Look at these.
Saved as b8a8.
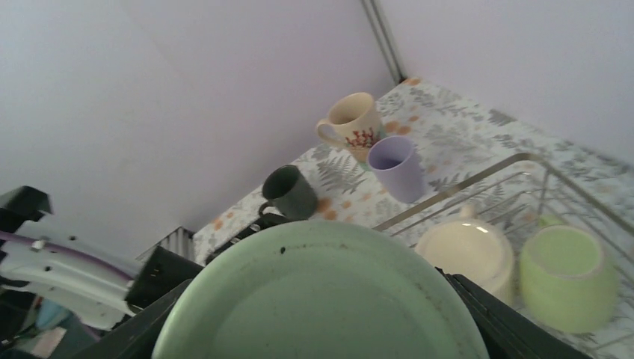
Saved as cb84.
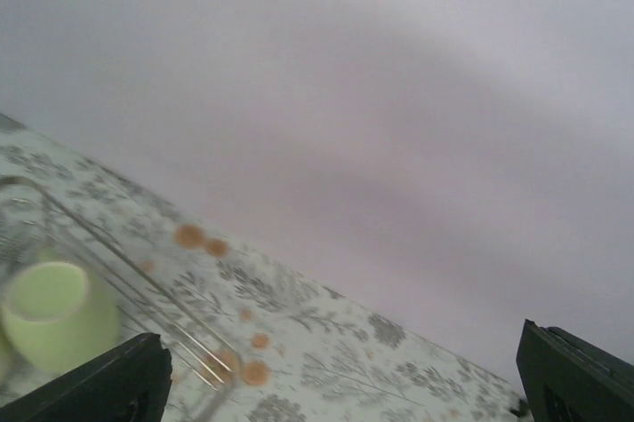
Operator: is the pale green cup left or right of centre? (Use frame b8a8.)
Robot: right
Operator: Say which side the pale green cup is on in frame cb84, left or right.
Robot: left
